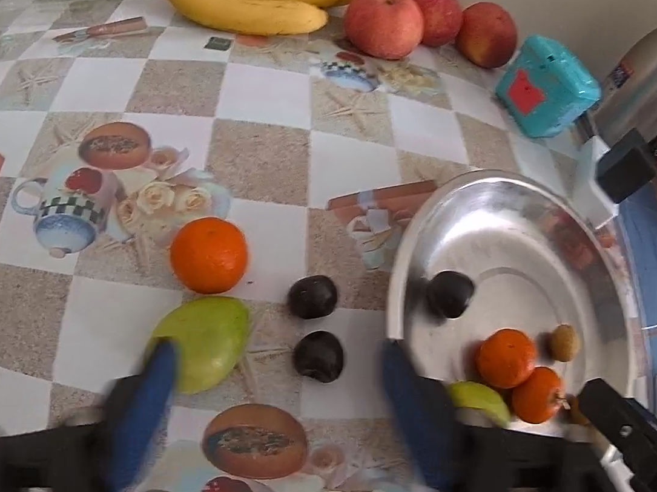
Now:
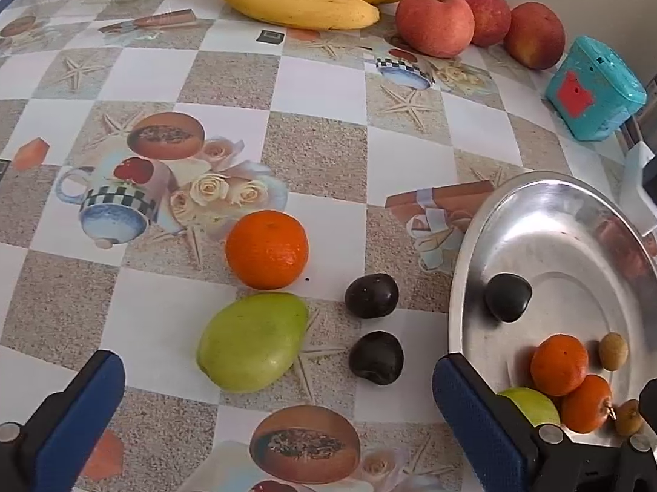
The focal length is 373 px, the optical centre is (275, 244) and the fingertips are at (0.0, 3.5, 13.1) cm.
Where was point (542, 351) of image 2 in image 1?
[488, 345]
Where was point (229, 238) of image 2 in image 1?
[173, 245]
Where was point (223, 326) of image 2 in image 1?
[169, 330]
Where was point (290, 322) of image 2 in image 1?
[230, 325]
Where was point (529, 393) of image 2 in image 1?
[475, 387]
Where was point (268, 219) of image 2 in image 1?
[208, 227]
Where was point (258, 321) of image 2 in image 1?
[201, 325]
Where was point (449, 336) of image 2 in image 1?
[386, 334]
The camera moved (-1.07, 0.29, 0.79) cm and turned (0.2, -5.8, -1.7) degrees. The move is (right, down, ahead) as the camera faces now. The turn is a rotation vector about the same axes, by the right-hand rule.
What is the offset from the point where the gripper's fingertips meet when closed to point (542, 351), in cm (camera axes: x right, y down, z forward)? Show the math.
Match in image 1: (488, 345)
Lens distortion: too large to triangulate
Depth: about 16.6 cm
Right of the camera: about 15.2 cm
Down from the camera: about 6.1 cm
Offset = (right, down, depth) - fingertips = (15.2, 6.1, 16.6) - (0.0, 3.5, 13.1) = (15.2, 2.6, 3.5) cm
Between the fingers? no
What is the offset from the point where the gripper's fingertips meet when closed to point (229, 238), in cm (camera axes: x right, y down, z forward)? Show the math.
Match in image 1: (173, 245)
Lens distortion: too large to triangulate
Depth: about 17.7 cm
Right of the camera = (x - centre x) * depth / focal length = (229 - 275) * 17.7 / 373 = -2.2 cm
Down from the camera = (y - centre y) * depth / focal length = (238 - 244) * 17.7 / 373 = -0.3 cm
Offset = (right, down, depth) - fingertips = (-2.2, -0.3, 17.7) - (0.0, 3.5, 13.1) = (-2.2, -3.8, 4.6) cm
Between the fingers? no
